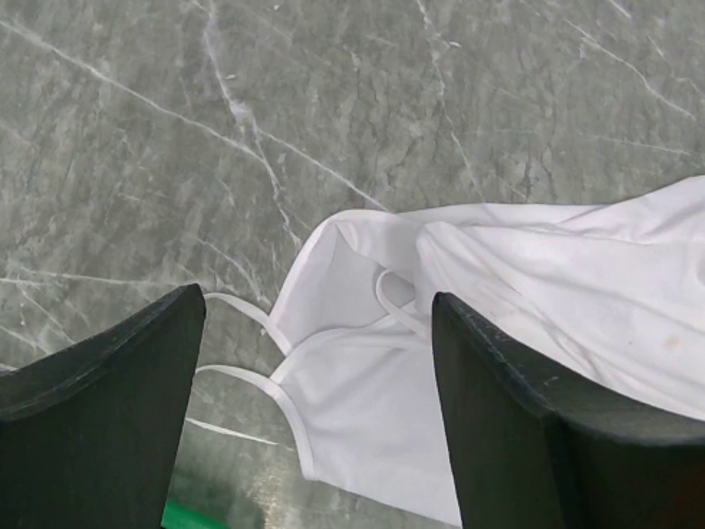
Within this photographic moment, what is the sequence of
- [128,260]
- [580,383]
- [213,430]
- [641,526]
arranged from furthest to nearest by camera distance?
1. [128,260]
2. [213,430]
3. [580,383]
4. [641,526]

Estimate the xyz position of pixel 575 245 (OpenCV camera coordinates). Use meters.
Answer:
(0.157, -0.014, 0.401)

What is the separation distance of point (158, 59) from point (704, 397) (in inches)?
18.59

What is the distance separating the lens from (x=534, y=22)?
46.8 cm

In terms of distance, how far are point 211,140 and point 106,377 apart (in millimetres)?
363

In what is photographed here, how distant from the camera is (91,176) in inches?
16.38

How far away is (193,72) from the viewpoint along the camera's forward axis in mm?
443

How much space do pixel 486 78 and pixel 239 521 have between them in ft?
1.223

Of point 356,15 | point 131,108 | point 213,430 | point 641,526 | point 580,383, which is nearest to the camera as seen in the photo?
point 641,526

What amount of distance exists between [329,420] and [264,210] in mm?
156

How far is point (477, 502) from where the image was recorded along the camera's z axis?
106 mm

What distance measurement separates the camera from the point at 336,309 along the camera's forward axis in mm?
395

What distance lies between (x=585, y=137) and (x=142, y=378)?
421 mm

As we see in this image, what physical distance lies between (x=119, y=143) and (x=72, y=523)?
0.394m

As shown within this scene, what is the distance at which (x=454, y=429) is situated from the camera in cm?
12.5

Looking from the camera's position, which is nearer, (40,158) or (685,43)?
(40,158)

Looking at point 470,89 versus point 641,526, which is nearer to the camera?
point 641,526

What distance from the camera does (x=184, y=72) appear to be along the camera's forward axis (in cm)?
44.2

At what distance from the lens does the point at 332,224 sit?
1.333 ft

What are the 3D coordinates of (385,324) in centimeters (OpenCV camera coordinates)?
(2.3, 4.1, 39.1)

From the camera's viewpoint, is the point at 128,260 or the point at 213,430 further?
the point at 128,260

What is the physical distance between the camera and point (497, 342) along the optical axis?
10.7 centimetres

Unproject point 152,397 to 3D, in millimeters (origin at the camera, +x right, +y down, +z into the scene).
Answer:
(-40, 26, 112)
